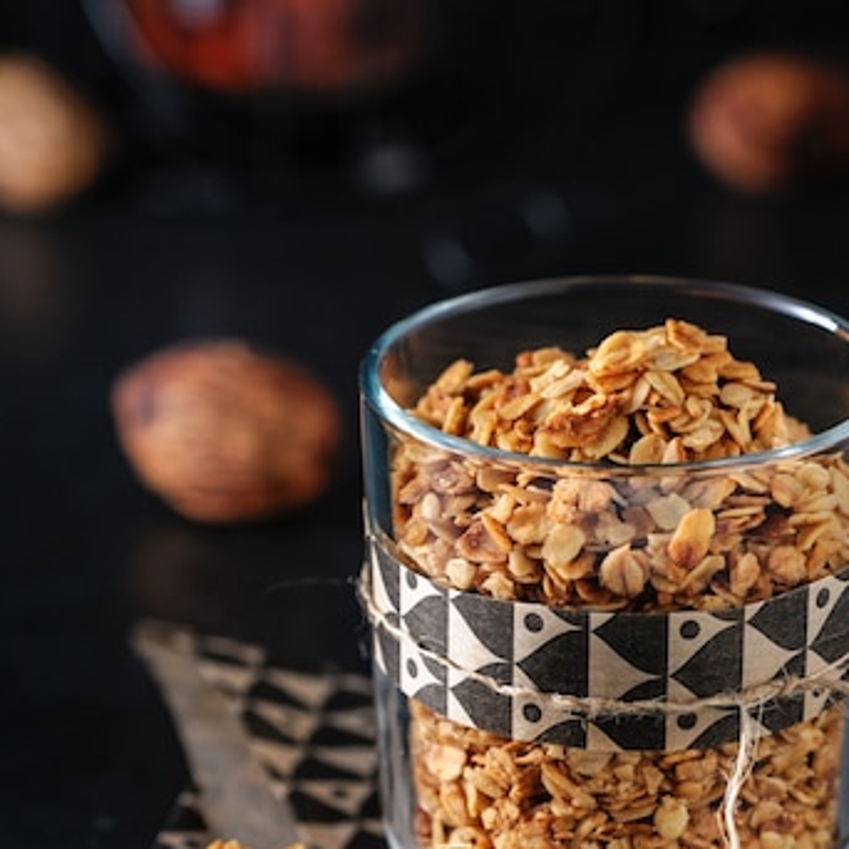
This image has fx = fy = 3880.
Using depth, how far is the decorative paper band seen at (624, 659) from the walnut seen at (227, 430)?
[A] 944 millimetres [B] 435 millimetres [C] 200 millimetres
[C] 200 millimetres
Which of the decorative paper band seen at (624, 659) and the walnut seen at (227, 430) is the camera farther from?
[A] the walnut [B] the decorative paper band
[A] the walnut
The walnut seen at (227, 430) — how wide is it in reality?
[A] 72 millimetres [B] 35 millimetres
[B] 35 millimetres
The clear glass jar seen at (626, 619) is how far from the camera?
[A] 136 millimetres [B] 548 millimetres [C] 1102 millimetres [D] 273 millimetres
[B] 548 millimetres
